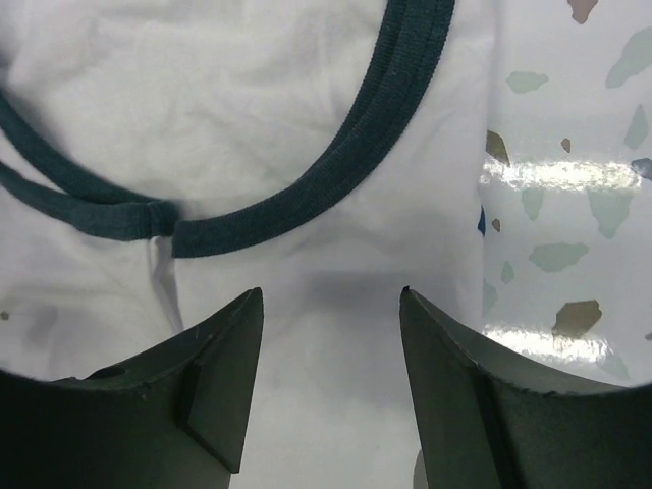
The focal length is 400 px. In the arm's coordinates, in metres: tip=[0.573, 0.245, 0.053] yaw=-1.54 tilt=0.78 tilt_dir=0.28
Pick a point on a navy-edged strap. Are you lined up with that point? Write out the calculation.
Navy-edged strap: at (127, 221)
Where the gripper would land if it went straight down: (346, 283)
Gap right in the image: about -0.092 m
Gap up in the image: about 0.027 m
Image right, in the arm's axes = (cos(yaw), sin(yaw)) = (cos(-1.54), sin(-1.54)) = (0.031, -1.000)
Image up, in the arm's axes = (-sin(yaw), cos(yaw)) = (1.000, 0.031)
Move = gap right * image right + gap up * image up = -0.092 * (0.031, -1.000) + 0.027 * (1.000, 0.031) = (0.024, 0.093) m
New position = tip + move = (0.573, 0.245) + (0.024, 0.093) = (0.597, 0.338) m
Length of the move = sqrt(0.024^2 + 0.093^2) = 0.096 m
Lined up (within 0.02 m)? 0.096 >= 0.02, so no
